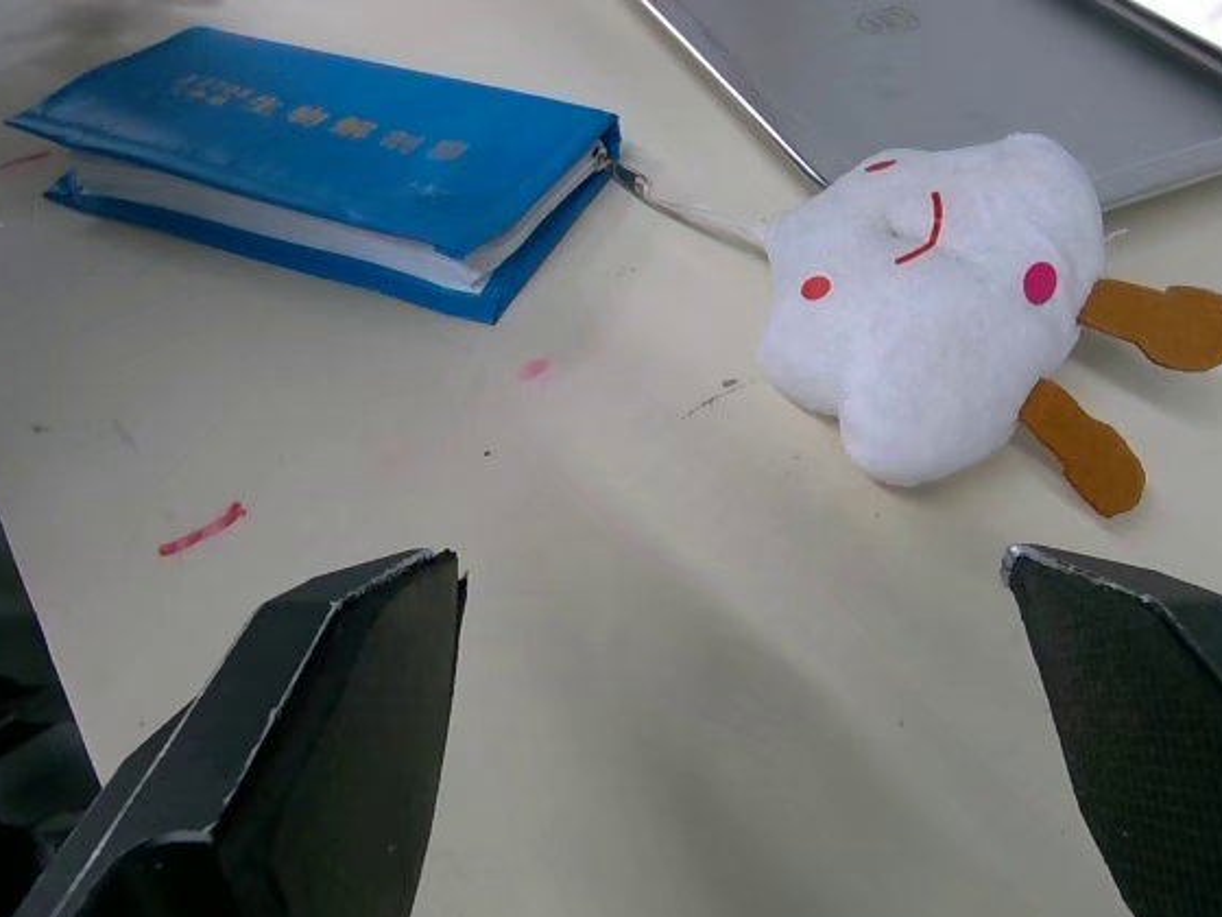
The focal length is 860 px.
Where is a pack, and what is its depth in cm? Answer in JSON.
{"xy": [313, 162], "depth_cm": 24.8}
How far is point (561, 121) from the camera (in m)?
0.262
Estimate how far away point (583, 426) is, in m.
0.216
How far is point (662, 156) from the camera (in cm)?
28.1
